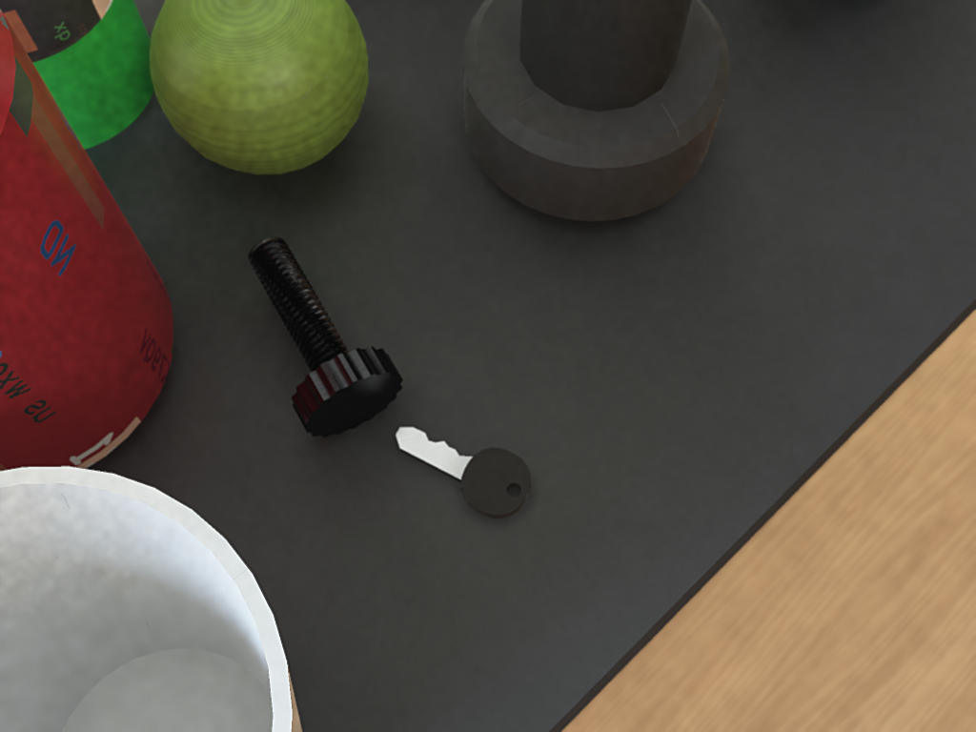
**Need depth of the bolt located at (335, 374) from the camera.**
~25.8 cm.

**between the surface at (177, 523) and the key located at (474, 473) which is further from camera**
The key located at (474, 473).

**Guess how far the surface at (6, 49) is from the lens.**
~19.1 cm.

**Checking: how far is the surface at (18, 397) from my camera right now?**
~22.8 cm.

